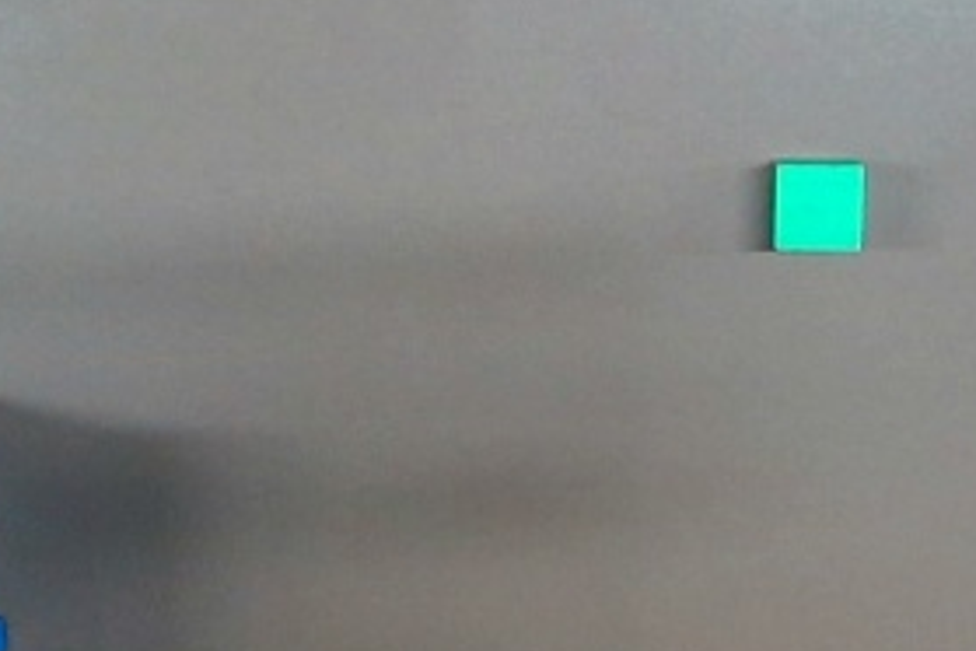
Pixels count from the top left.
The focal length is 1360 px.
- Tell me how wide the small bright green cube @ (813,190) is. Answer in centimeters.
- 3.8 cm.
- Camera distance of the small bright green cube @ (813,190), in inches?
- 22.2 in.
